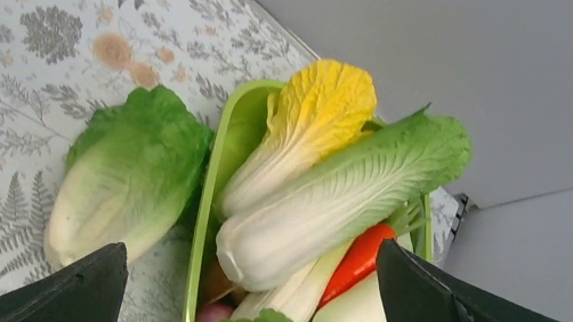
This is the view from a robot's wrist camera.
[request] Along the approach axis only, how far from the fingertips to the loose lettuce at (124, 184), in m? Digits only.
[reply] 0.153
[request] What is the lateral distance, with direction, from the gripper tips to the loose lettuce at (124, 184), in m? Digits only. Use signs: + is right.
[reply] -0.103
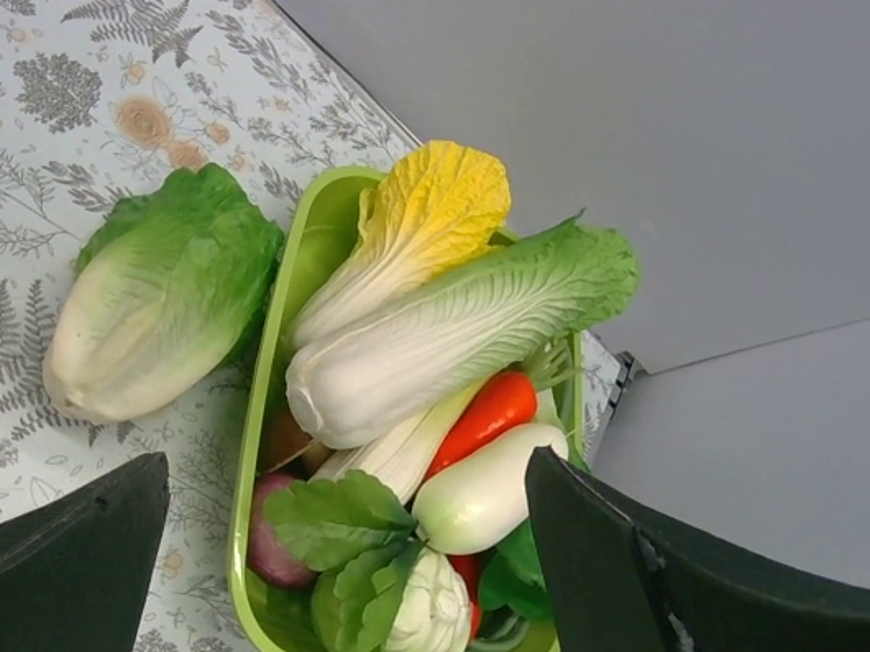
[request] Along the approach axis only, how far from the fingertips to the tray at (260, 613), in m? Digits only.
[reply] 0.061
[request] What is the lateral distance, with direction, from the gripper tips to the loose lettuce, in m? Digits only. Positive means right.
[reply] -0.107
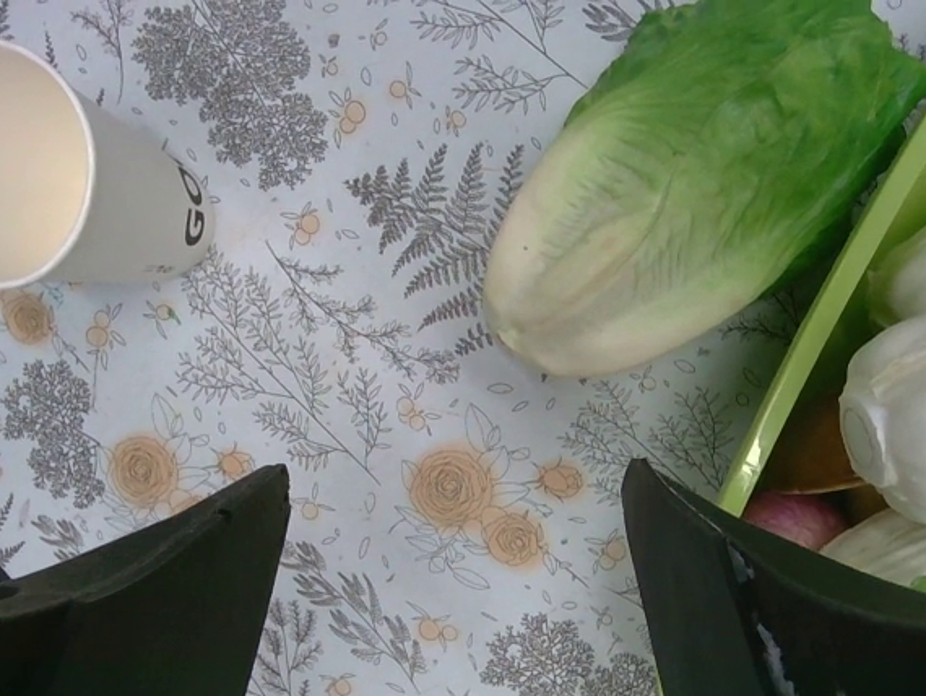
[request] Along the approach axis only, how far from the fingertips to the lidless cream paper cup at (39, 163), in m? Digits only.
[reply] 0.173
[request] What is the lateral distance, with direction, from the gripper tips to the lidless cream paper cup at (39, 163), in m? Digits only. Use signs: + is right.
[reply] -0.183
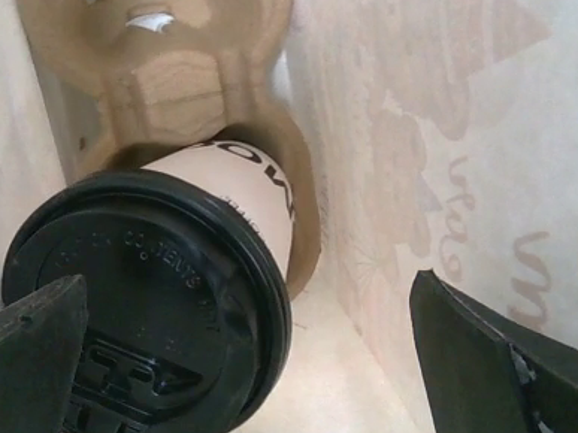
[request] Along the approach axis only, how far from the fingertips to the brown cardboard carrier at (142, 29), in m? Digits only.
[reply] 0.160
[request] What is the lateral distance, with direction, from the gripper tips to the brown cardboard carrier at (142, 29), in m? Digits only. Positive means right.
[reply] -0.051
